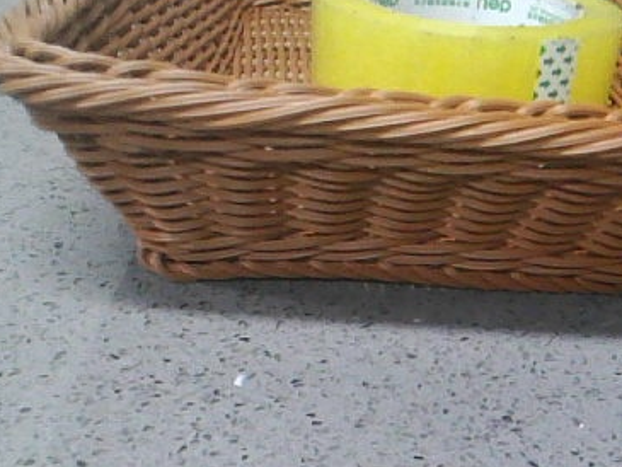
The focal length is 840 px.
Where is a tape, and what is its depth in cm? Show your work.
Pixel: (524, 38)
Opposite edges: (312, 29), (619, 43)
Size in the image = sqrt((619 - 312)^2 + (43 - 29)^2) = 307 px
Real size ≈ 10.2 cm
Depth = focal length * real size / size in the image = 840 * 10.2 / 307 = 27.9 cm
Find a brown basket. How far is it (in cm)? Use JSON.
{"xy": [242, 169], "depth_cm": 20.9}
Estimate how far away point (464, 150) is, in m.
0.201
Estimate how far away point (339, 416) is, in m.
0.206
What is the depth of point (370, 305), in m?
0.249
